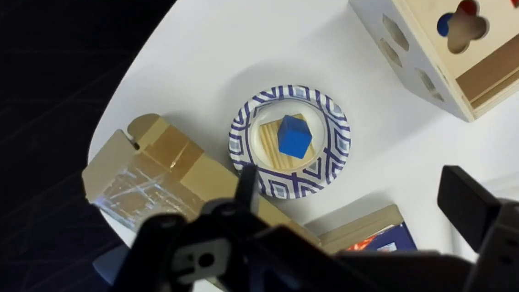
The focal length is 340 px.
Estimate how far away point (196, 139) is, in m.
0.44
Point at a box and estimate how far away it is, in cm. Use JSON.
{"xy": [497, 33], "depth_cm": 28.7}
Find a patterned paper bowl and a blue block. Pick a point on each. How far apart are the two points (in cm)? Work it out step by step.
Patterned paper bowl: at (336, 122), depth ≈ 41.9 cm
Blue block: at (295, 141), depth ≈ 40.7 cm
Offset across the image ≈ 5.7 cm
Depth offset = 41.9 - 40.7 = 1.2 cm
Total distance = √(offset across the image² + depth offset²) = √(5.7² + 1.2²) = 5.8 cm
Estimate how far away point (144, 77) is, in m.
0.41
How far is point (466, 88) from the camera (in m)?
0.33
